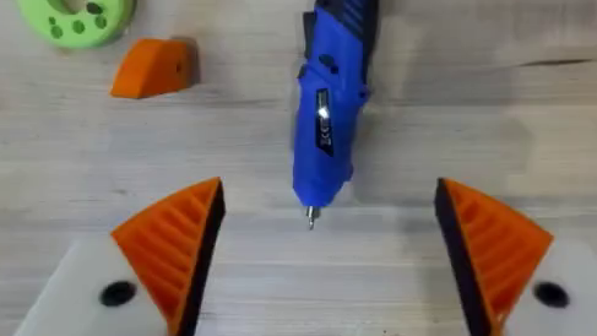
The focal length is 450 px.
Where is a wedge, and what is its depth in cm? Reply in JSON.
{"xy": [155, 68], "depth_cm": 31.0}
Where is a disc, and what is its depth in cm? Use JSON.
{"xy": [76, 0], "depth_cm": 36.5}
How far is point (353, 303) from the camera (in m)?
0.425
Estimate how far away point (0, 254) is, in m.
0.435
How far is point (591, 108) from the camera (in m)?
0.363
